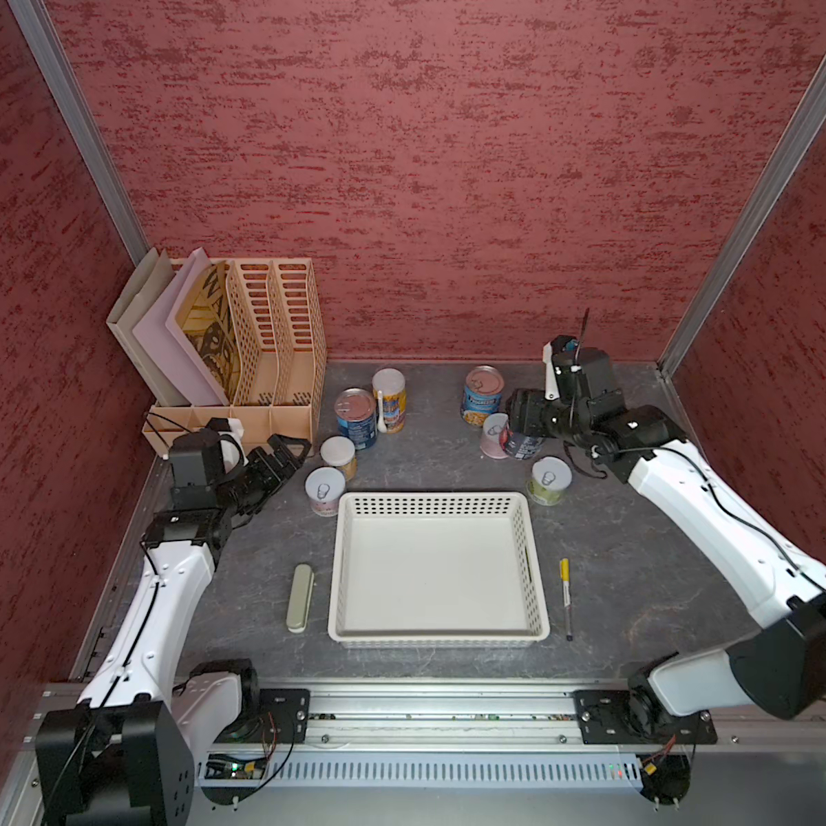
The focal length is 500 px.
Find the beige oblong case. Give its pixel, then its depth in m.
(303, 577), 0.857 m
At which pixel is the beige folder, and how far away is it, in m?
(154, 274), 0.957 m
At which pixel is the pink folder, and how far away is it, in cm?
(162, 332), 88.1 cm
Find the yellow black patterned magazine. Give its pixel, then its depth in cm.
(209, 316), 101.9 cm
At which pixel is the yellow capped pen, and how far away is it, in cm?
(566, 564), 89.9 cm
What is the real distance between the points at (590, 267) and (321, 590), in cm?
84.3
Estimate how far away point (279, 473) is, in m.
0.719
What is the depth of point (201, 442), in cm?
62.4
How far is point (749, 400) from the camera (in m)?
0.986
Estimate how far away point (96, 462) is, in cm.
89.8
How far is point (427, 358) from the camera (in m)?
1.266
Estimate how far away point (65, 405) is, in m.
0.809
